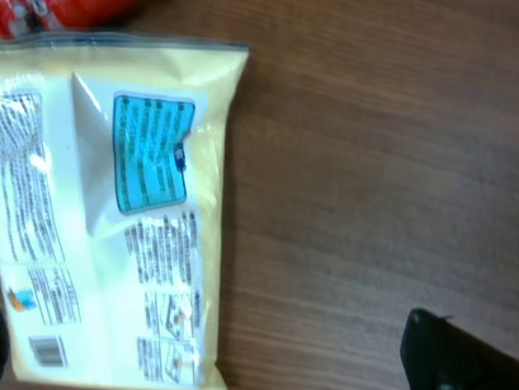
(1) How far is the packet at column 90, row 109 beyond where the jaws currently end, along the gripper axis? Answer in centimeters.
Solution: Around 9.2 centimeters to go.
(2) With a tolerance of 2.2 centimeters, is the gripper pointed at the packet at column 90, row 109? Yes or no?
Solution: no
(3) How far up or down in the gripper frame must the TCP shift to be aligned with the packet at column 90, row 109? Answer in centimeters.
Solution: It's 2.6 centimeters up.
